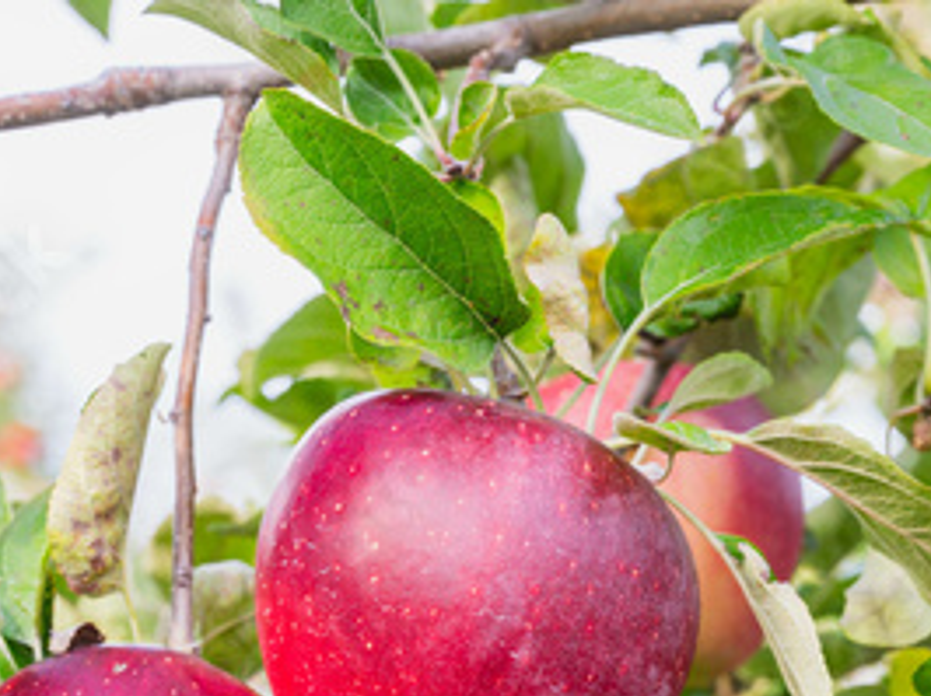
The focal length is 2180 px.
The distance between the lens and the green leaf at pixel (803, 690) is 35.5 centimetres.
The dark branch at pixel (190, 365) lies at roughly 38.0 centimetres from the camera.
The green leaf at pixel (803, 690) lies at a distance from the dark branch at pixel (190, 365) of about 11.8 centimetres.
